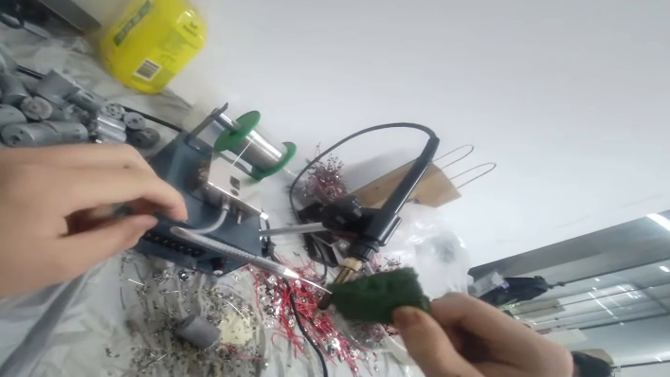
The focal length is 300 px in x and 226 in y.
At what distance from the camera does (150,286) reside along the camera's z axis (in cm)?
20.9

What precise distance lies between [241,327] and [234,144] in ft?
0.849

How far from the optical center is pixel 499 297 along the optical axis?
69.69 inches

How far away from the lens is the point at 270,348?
26.1cm

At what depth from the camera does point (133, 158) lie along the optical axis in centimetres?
15.1

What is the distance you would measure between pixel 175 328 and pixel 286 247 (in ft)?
0.917

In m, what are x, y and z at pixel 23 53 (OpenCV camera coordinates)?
(-0.308, -0.178, 0.289)

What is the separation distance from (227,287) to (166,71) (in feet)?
1.326

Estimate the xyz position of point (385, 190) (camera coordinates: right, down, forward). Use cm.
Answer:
(11.6, 1.3, 78.0)

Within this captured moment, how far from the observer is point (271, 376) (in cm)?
23.4

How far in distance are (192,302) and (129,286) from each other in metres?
0.059

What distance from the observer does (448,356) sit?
0.488 feet

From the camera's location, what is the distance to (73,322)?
0.469ft

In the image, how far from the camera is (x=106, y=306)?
0.167 metres

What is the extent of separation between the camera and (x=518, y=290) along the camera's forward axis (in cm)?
174.8

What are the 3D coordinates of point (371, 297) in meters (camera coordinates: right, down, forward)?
(0.023, 0.087, 0.176)
